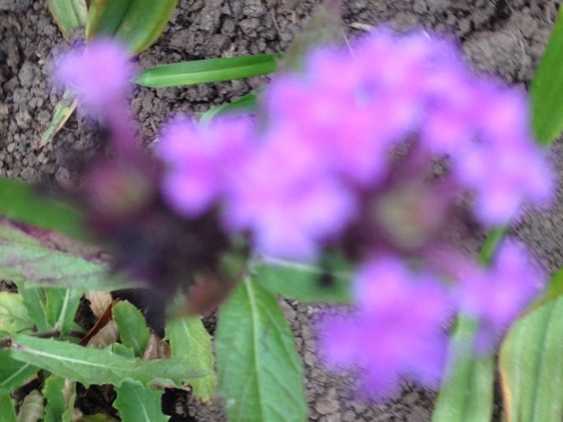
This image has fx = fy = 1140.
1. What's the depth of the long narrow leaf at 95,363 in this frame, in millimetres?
299 millimetres
